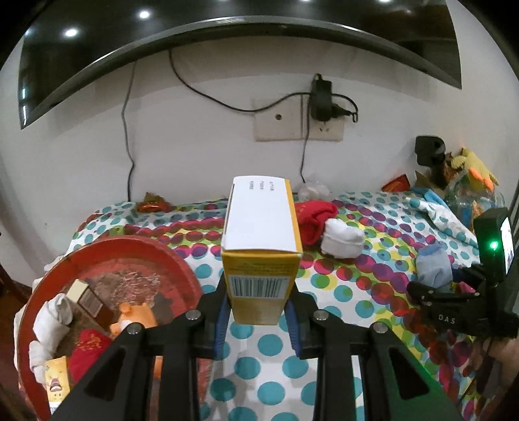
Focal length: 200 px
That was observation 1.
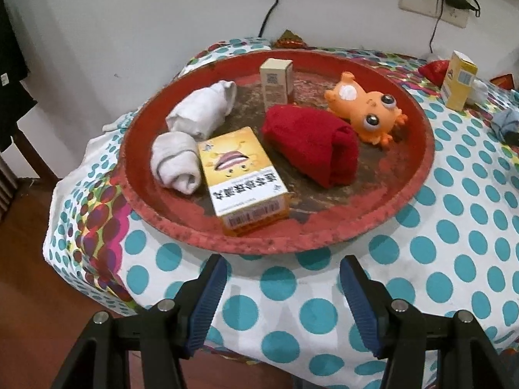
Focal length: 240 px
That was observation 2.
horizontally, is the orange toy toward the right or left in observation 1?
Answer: Left
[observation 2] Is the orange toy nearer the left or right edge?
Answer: Right
